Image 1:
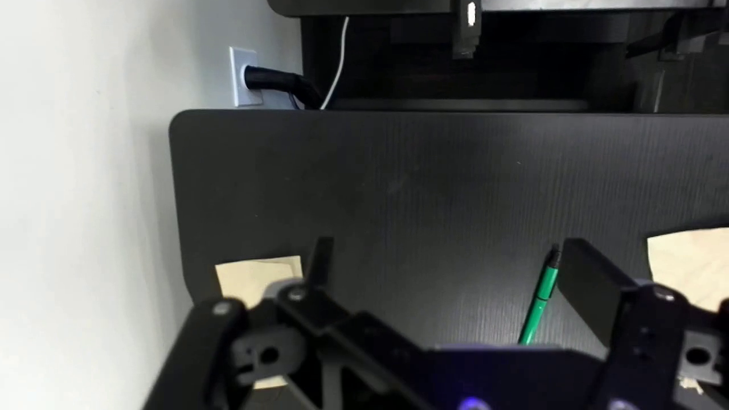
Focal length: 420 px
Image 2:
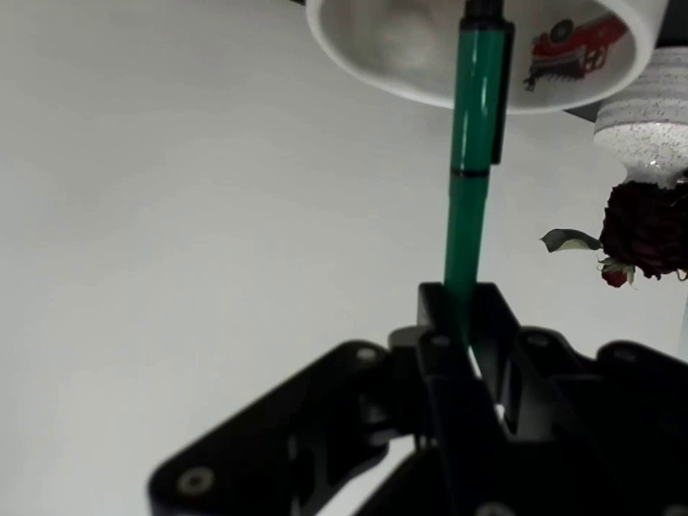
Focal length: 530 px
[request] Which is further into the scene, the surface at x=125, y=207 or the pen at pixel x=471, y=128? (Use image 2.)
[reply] The surface at x=125, y=207.
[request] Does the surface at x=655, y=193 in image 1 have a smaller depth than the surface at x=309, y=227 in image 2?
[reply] Yes.
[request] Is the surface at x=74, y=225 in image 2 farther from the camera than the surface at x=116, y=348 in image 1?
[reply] No.
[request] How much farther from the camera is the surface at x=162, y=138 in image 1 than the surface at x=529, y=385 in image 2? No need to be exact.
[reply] 54 cm.
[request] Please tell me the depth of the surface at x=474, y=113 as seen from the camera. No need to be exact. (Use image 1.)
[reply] 41 cm.
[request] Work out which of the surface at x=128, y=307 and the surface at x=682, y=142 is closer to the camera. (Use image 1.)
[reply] The surface at x=682, y=142.
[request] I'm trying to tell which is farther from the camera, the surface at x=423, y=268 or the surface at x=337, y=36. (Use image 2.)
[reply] The surface at x=423, y=268.
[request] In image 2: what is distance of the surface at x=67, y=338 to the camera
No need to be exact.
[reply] 43 cm.
